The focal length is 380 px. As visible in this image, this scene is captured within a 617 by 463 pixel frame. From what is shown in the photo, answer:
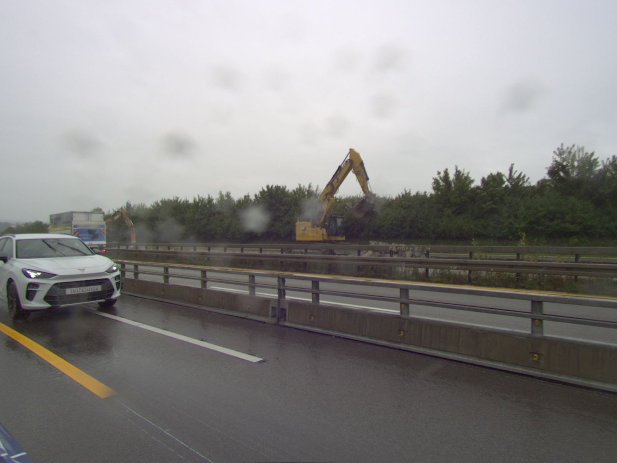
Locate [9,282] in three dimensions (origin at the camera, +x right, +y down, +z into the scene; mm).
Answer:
(-5724, 951, 7122)

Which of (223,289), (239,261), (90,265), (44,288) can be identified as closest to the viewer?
(44,288)

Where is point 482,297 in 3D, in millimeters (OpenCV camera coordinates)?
(4024, 1484, 9105)

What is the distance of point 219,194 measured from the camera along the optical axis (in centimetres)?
6085

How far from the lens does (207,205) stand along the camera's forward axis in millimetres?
60674

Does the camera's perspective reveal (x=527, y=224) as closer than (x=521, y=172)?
Yes

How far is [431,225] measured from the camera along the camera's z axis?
38.4 m

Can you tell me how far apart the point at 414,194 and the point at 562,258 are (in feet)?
108

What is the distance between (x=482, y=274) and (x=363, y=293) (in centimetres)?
437

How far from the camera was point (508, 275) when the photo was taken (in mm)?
11921

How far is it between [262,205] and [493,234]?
91.3 ft

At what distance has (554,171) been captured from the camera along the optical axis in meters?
33.2

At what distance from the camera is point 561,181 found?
33.0 metres

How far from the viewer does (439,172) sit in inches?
1539

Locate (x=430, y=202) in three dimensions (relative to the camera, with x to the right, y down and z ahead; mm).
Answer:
(12711, -2946, 40926)

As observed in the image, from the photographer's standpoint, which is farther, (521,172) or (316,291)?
(521,172)

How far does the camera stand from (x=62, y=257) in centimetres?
822

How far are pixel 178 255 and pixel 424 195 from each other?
27.5 meters

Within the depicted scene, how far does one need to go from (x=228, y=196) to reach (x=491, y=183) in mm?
38657

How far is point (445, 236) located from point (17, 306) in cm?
3607

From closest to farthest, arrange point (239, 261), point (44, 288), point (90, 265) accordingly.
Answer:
point (44, 288)
point (90, 265)
point (239, 261)

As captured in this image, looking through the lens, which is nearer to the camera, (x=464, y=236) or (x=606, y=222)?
(x=606, y=222)

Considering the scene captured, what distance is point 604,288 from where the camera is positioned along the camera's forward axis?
1012 cm
